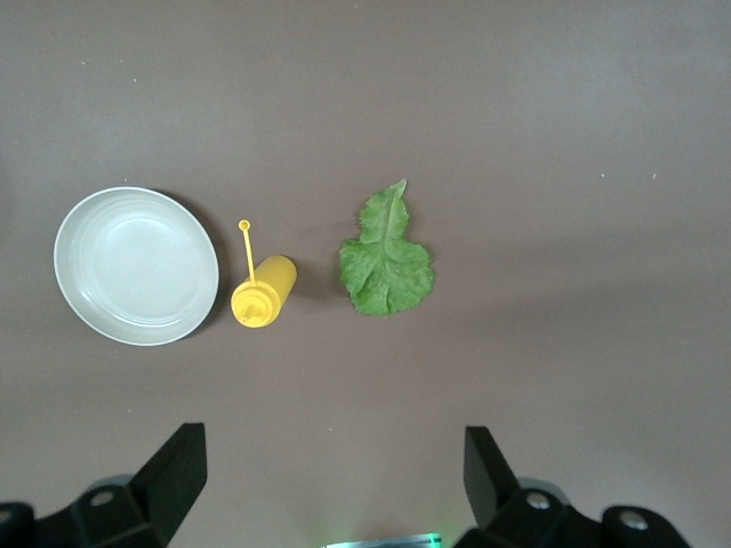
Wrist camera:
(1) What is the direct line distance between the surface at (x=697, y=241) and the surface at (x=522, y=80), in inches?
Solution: 12.1
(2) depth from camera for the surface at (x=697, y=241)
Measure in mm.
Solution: 560
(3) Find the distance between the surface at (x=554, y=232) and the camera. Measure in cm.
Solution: 55.5
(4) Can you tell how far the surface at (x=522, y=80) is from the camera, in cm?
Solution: 51.4
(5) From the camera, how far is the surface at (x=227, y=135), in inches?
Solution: 20.7
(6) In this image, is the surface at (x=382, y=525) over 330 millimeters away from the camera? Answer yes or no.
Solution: yes
